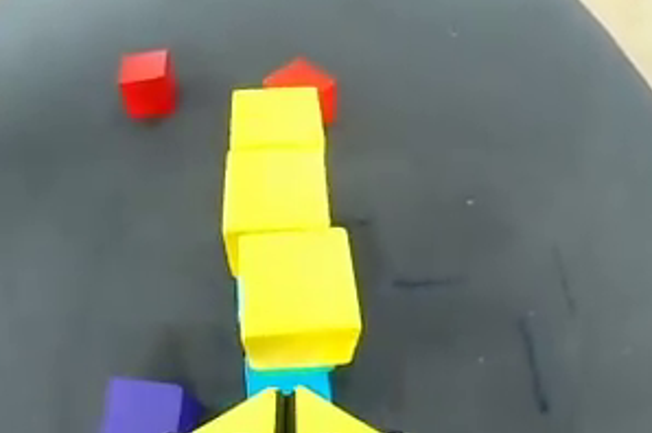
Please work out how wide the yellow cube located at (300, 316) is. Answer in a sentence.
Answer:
The real-world width of the yellow cube located at (300, 316) is close to 0.029 m.
